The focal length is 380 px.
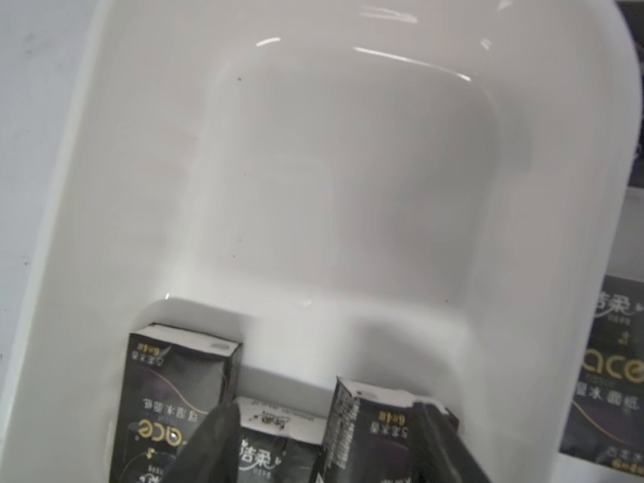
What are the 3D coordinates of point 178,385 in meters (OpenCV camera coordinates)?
(-0.060, 0.055, 0.165)

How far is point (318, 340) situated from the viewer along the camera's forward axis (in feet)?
0.581

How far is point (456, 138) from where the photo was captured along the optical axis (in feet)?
0.525

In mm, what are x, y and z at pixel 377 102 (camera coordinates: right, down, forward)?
(25, -58, 165)

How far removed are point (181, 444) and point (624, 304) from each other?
17.5 cm

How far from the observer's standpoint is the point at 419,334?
0.554 ft

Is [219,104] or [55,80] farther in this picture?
[55,80]

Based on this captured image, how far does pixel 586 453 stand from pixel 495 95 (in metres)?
0.128

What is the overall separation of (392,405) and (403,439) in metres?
0.011

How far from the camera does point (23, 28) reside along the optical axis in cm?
20.6

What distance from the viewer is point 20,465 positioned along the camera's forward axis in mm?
148

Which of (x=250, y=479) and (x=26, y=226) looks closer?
(x=250, y=479)

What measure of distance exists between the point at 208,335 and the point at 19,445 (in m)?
0.074

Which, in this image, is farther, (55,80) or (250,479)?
(55,80)

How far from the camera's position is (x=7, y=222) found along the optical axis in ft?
0.696

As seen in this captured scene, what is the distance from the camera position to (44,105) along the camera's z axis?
0.204 meters

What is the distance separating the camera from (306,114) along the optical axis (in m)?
0.172
